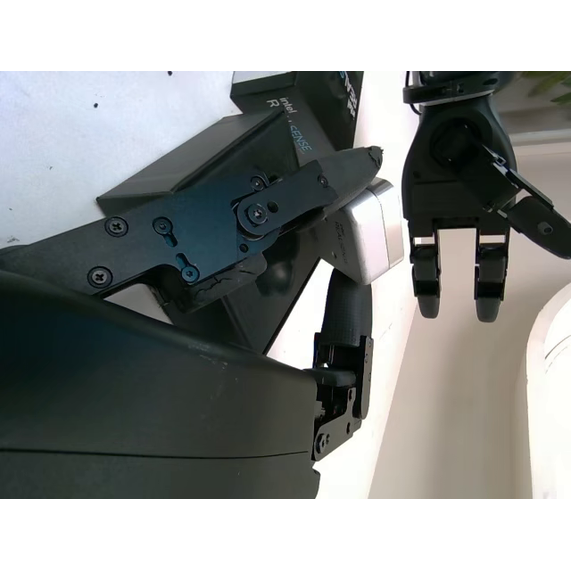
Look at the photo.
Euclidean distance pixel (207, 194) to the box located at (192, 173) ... 3.7 centimeters
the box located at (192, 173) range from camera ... 11.3 centimeters
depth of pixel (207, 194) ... 8.2 centimeters
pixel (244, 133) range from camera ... 13.5 centimeters
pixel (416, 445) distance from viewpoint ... 64.0 centimeters
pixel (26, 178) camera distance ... 10.1 centimeters
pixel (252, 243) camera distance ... 8.9 centimeters
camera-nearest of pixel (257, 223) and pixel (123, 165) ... pixel (257, 223)
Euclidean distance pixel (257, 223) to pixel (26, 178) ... 7.2 centimeters
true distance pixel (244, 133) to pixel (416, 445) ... 66.2 centimeters
